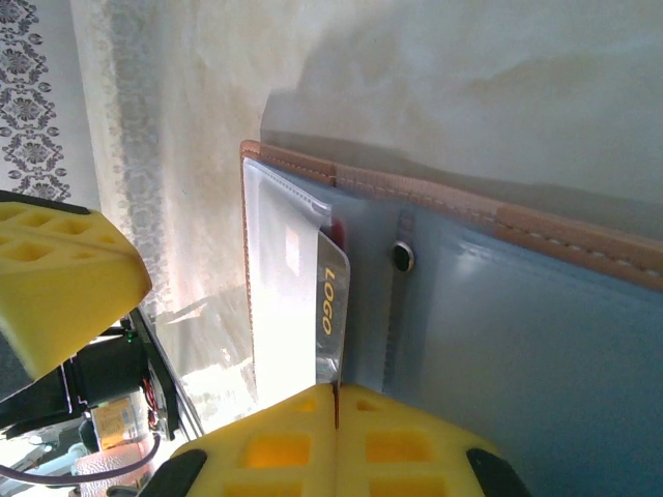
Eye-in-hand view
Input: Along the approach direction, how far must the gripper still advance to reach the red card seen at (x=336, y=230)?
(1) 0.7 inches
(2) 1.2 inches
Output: (1) 0.7 inches
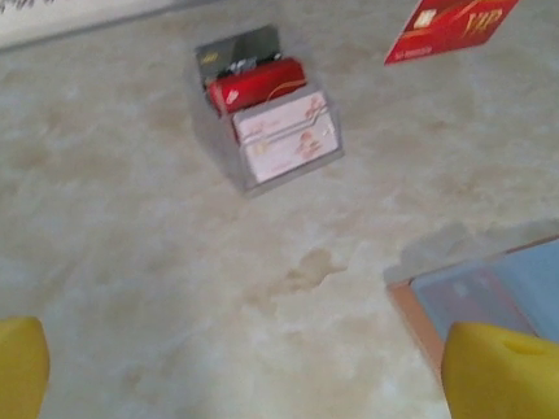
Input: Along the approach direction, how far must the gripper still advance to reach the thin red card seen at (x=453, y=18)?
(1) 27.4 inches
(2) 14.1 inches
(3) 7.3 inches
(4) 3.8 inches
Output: (3) 7.3 inches
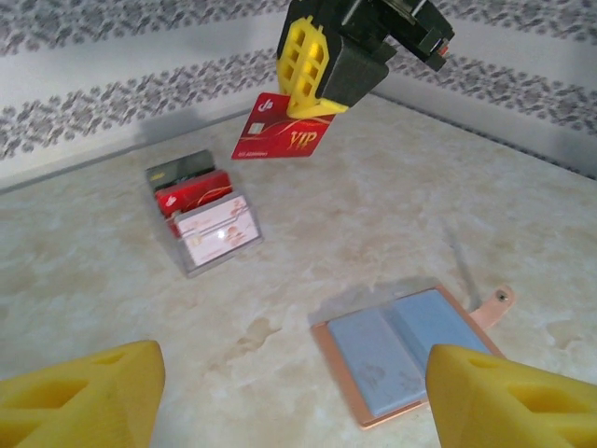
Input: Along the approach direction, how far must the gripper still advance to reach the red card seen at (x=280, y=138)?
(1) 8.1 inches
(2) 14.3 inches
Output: (1) 8.1 inches
